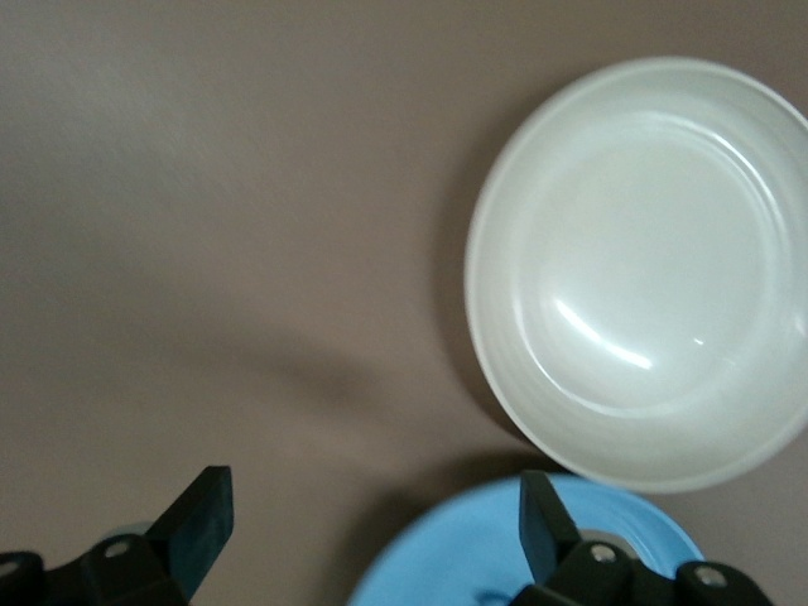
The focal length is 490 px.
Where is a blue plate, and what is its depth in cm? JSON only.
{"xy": [458, 558], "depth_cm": 23.6}
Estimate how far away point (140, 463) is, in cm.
22.2
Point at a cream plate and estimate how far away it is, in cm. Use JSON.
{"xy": [638, 251], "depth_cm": 24.2}
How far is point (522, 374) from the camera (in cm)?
22.9
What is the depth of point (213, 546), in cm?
13.6
